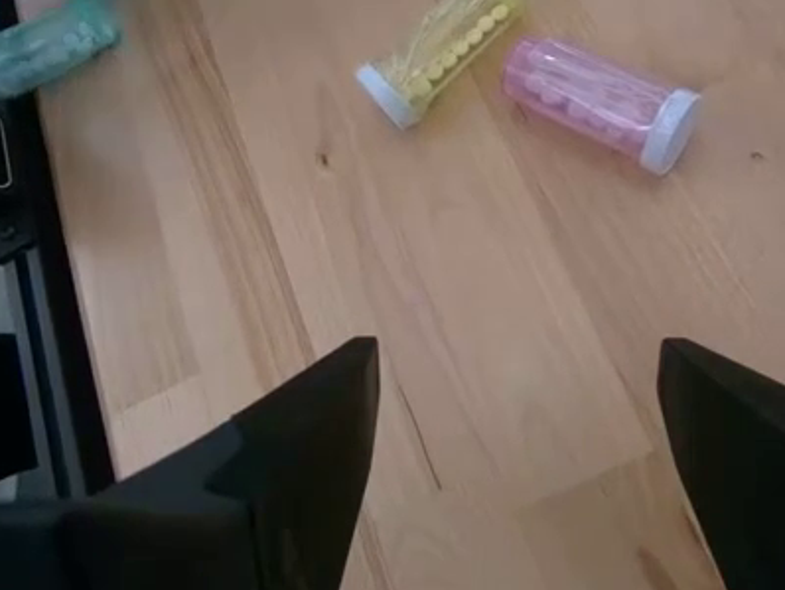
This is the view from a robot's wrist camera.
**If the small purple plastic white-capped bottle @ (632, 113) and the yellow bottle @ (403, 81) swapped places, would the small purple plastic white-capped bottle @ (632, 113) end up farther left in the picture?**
yes

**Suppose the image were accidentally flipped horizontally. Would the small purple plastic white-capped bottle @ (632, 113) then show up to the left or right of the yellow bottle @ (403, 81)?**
left

